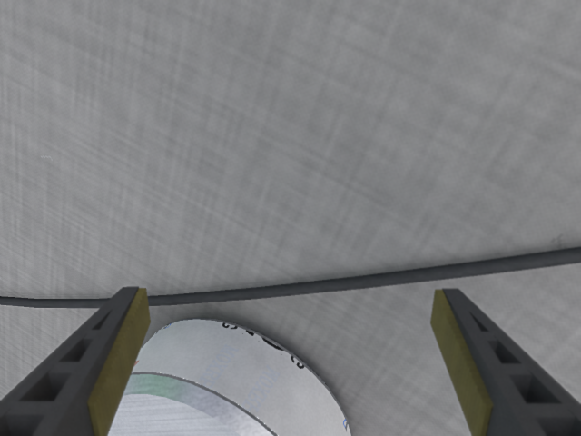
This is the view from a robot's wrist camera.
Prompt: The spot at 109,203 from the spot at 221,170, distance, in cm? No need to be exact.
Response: 5 cm

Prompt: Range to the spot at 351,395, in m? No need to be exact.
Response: 0.18 m

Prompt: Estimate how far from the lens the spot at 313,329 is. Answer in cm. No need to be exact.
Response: 17 cm

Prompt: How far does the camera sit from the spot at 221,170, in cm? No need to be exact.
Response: 16 cm

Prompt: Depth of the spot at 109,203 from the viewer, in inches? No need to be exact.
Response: 7 in

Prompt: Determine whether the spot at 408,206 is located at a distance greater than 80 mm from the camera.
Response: Yep

